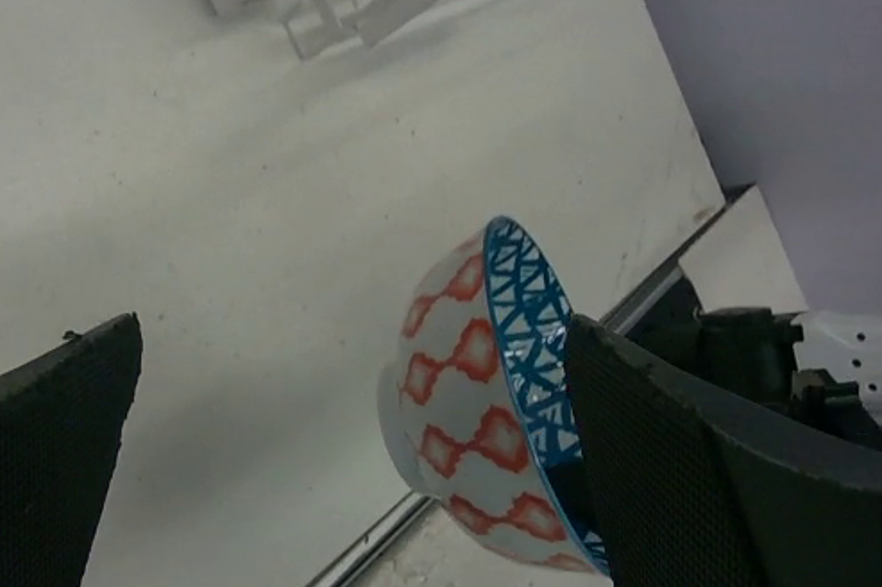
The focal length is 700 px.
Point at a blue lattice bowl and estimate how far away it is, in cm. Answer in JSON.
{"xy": [474, 414], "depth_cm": 18.8}
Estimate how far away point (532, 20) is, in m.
0.636
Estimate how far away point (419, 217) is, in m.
0.523
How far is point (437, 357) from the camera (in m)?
0.200
